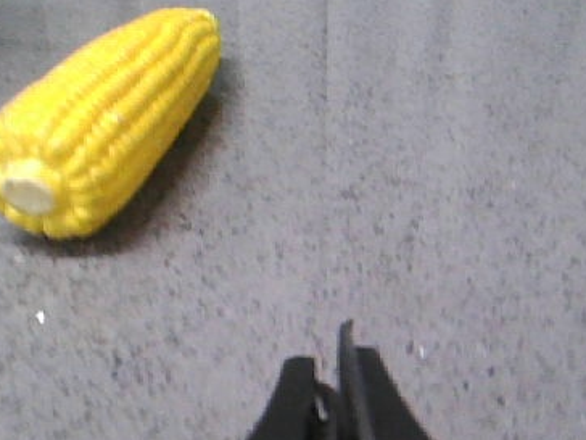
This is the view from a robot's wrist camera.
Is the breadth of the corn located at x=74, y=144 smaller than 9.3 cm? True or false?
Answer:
True.
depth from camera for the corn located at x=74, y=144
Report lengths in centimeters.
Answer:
Roughly 25.4 cm from the viewpoint.
